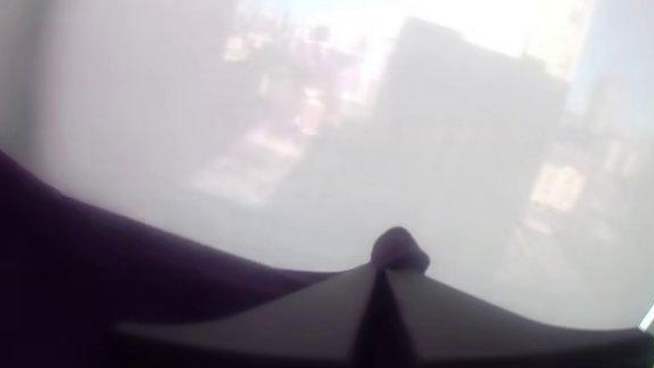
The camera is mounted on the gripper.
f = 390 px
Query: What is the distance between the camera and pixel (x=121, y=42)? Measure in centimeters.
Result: 59.5 centimeters
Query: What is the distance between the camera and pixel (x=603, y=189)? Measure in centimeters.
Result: 50.4 centimeters
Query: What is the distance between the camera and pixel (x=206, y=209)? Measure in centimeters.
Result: 65.7 centimeters
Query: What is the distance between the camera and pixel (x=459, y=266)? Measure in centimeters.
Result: 59.3 centimeters
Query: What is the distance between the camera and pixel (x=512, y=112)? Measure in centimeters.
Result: 50.2 centimeters
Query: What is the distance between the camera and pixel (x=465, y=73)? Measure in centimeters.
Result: 50.0 centimeters
